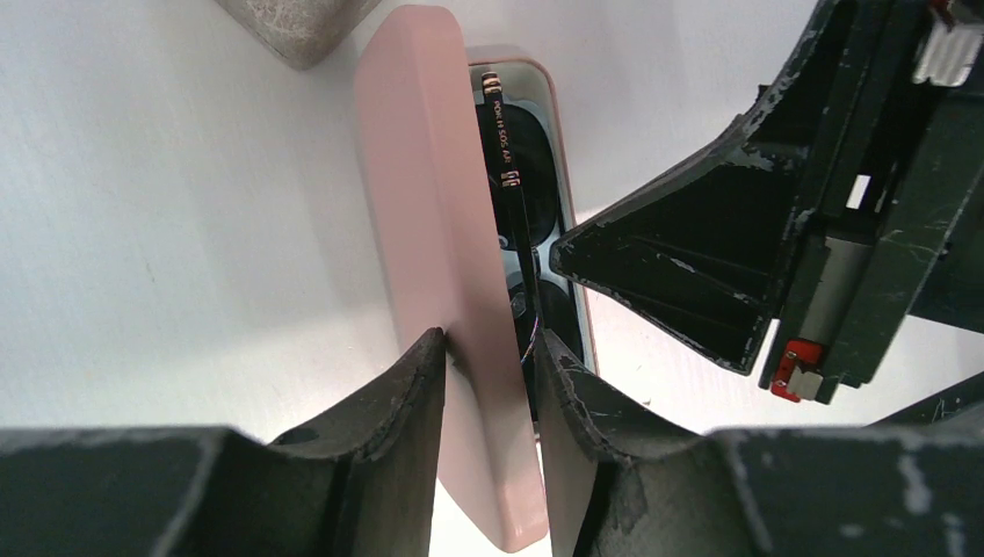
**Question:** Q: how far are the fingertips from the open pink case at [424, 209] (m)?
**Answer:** 0.043

